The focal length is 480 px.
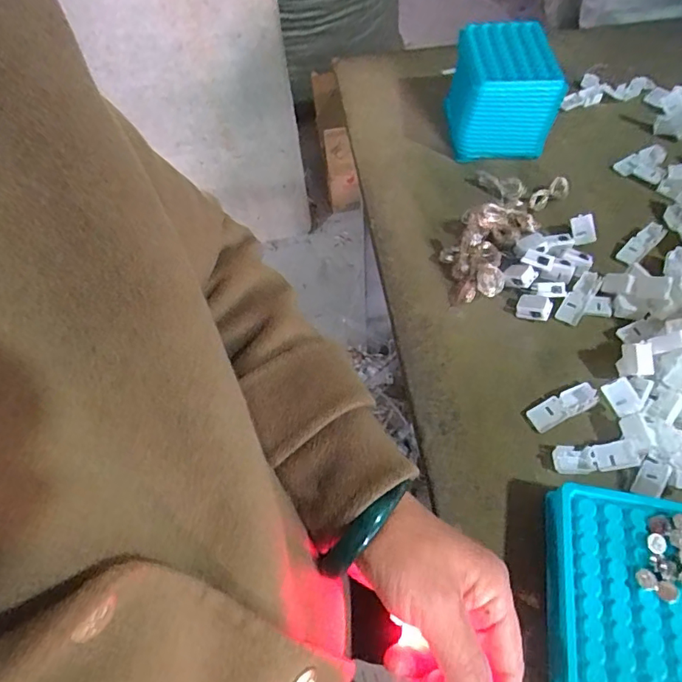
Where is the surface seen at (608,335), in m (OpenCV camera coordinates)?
(0.226, -0.004, 0.408)

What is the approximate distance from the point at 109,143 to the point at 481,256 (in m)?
0.335

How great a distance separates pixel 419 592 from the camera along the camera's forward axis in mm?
226

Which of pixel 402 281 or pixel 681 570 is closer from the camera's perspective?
pixel 681 570

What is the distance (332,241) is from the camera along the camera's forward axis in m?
1.386

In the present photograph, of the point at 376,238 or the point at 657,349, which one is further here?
the point at 376,238

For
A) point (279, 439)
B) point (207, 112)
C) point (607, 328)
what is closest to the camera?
point (279, 439)

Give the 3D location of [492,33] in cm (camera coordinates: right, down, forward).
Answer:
(15.0, -30.6, 48.2)

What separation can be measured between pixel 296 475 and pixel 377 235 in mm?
282

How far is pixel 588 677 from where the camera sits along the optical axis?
0.866ft

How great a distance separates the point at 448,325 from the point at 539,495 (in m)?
0.154

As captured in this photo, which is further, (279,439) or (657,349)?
(657,349)

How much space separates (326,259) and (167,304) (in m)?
1.191

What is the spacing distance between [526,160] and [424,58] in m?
0.229

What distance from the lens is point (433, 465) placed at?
0.362 metres

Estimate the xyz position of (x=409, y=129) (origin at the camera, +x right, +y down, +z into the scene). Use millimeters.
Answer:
(80, -249, 570)

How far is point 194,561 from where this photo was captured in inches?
7.54

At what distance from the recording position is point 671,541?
291mm

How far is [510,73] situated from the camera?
46.5 centimetres

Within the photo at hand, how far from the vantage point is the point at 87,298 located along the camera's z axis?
6.58 inches

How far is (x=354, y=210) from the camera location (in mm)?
1385

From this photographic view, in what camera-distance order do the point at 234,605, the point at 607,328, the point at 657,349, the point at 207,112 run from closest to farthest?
the point at 234,605
the point at 657,349
the point at 607,328
the point at 207,112

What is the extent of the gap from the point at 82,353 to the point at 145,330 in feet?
0.072
